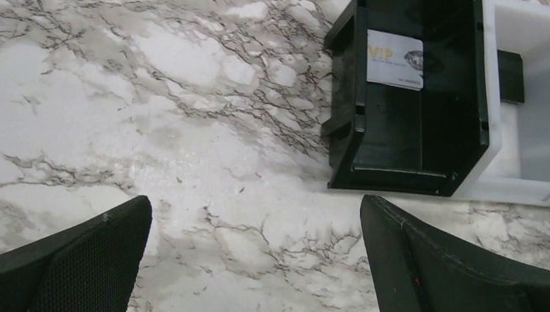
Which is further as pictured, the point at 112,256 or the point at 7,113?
the point at 7,113

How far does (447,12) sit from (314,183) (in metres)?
0.20

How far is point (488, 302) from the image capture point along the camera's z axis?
6.4 centimetres

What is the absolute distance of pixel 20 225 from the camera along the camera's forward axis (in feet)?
0.93

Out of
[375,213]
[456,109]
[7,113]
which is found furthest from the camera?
[456,109]

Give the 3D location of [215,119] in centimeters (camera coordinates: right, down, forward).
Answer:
(-5.4, -3.3, 32.9)

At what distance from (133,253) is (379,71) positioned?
1.015 feet

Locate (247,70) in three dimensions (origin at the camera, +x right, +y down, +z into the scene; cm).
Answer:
(-2.6, -8.1, 34.3)

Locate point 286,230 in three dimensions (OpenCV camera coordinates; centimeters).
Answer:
(1.0, 6.7, 32.7)

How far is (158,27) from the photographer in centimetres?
33.1

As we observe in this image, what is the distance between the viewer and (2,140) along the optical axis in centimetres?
28.8

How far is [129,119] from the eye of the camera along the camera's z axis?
0.31m

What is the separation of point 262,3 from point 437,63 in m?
0.18

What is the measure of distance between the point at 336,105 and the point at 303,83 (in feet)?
0.13

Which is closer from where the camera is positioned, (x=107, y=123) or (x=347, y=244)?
(x=107, y=123)

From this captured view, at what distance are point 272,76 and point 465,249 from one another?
0.28m

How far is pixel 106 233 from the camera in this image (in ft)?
0.35

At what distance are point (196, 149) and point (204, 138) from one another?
0.040 ft

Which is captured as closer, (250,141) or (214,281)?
(214,281)

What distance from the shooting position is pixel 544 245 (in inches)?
15.14

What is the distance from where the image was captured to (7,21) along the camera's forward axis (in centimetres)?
30.3

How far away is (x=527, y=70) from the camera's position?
394mm

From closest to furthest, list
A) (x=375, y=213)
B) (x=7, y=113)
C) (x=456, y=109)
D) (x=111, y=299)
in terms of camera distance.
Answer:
(x=111, y=299) < (x=375, y=213) < (x=7, y=113) < (x=456, y=109)
